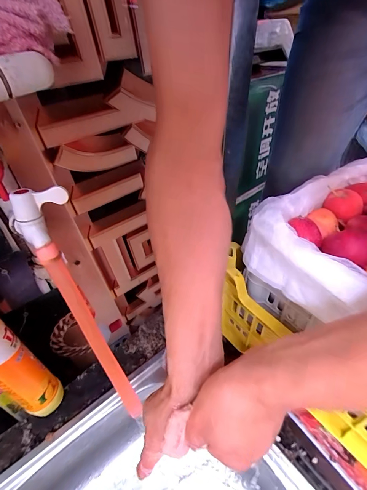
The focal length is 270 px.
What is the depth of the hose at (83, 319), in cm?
32.5
